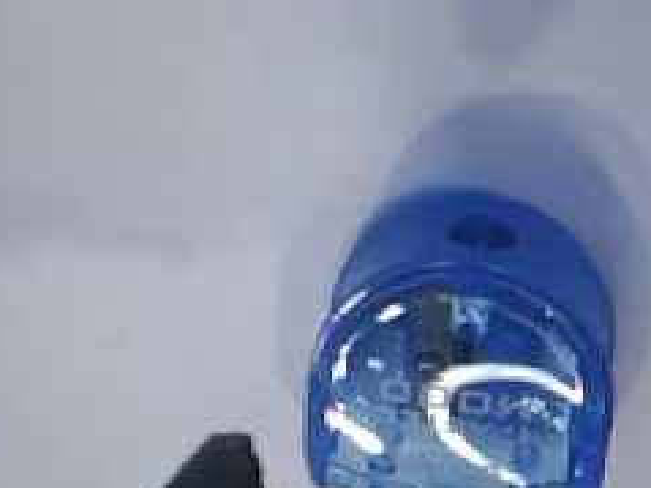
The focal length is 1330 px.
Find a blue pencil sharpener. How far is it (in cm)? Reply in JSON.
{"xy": [461, 391], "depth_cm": 15.2}
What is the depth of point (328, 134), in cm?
15.9
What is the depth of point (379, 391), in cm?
15.3
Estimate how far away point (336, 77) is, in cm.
15.6
